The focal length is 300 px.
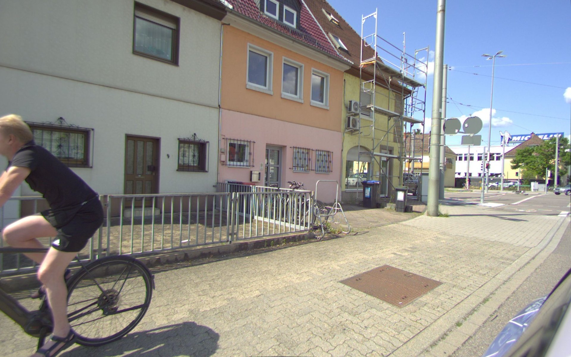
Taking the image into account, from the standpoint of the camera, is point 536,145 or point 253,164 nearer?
point 253,164

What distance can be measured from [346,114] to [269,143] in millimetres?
4669

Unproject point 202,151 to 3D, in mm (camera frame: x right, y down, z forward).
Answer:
(-2500, -714, 9296)

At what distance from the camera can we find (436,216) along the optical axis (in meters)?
9.91

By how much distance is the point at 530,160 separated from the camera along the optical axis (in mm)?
48965

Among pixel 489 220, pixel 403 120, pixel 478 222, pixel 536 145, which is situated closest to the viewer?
pixel 478 222

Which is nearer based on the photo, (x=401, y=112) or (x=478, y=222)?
(x=478, y=222)

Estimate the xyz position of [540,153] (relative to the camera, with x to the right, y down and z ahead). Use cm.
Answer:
(4305, -346, 4917)

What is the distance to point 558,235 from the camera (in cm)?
777

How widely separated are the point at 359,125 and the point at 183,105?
829 centimetres

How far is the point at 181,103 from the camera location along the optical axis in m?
8.72

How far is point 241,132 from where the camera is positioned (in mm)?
10129

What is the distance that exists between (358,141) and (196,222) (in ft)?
31.2

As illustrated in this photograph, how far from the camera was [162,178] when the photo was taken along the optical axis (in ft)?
27.6

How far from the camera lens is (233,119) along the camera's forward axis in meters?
9.89

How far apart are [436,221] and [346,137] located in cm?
604

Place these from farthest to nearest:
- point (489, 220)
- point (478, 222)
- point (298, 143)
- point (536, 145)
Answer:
point (536, 145), point (298, 143), point (489, 220), point (478, 222)

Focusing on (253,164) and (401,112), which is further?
(401,112)

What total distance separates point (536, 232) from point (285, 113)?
8.44 m

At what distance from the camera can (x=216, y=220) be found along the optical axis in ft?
25.3

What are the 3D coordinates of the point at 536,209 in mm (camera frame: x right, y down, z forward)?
(12481, 1622, 14468)

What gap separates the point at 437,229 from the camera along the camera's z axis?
782cm

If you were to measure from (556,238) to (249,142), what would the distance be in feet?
29.6
